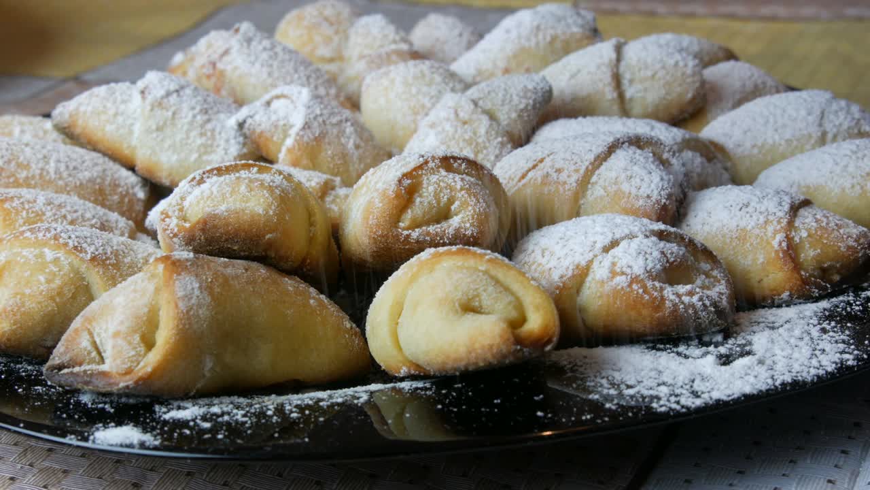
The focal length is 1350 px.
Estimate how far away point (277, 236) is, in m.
0.369
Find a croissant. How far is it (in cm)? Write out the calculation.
Position in the image: (207, 332)
Opposite edges: (61, 340), (353, 327)
Apparent size = √((353 − 61)² + (340 − 327)²) = 292 px
Actual size ≈ 7.5 cm
Distance from the camera = focal length × actual size / apparent size = 1350 × 7.5 / 292 = 34.7 cm
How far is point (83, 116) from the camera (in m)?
0.490
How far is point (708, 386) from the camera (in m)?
0.340
